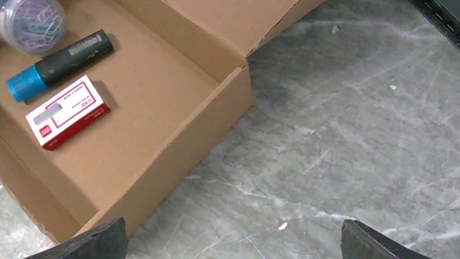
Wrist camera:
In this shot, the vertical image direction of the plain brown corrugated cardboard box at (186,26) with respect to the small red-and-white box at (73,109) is up.
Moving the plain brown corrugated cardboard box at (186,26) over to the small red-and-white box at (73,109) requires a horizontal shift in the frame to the left.
